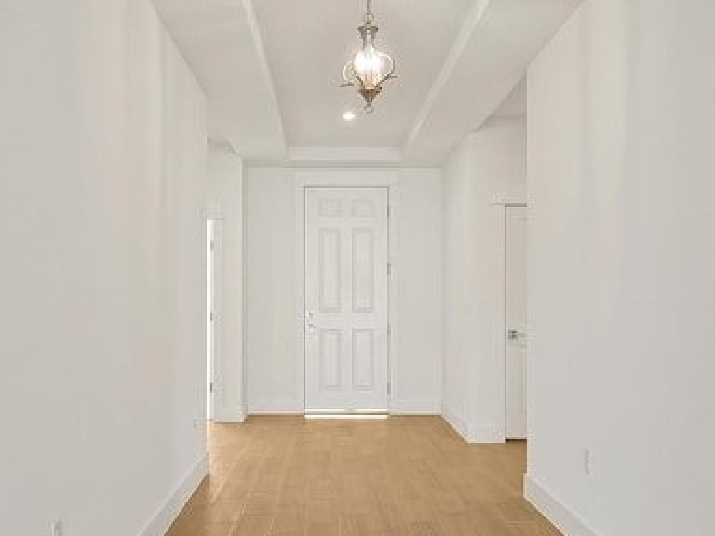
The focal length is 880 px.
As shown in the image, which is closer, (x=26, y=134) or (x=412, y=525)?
(x=26, y=134)

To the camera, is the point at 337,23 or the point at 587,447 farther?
the point at 337,23

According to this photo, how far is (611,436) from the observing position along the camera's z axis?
3650 millimetres

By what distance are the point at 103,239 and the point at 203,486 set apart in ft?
8.66

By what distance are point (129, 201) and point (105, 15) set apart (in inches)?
29.5

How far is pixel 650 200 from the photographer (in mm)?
3257

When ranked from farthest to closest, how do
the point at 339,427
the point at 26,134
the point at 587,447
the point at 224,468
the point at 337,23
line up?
the point at 339,427, the point at 224,468, the point at 337,23, the point at 587,447, the point at 26,134

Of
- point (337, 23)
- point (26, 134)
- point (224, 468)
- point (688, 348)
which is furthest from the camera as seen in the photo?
point (224, 468)

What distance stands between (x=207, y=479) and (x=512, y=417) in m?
2.90

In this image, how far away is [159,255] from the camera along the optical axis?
13.7ft

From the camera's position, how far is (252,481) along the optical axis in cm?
552

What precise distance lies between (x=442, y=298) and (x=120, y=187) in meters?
5.70

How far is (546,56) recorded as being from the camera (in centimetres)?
473

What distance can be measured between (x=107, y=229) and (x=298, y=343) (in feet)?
18.4

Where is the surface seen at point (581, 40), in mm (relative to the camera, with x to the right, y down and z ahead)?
(1023, -1040, 4090)

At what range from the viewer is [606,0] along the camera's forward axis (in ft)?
12.3

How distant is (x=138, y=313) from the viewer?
3748 millimetres

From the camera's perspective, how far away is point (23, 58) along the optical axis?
2333mm

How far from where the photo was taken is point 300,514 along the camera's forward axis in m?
4.68

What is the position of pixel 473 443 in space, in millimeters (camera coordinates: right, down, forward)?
(945, 1434, 7107)

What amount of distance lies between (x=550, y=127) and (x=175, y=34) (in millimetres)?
1987

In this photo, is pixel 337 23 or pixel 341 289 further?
pixel 341 289

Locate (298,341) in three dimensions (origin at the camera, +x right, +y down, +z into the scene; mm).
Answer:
(-590, 740, 8742)
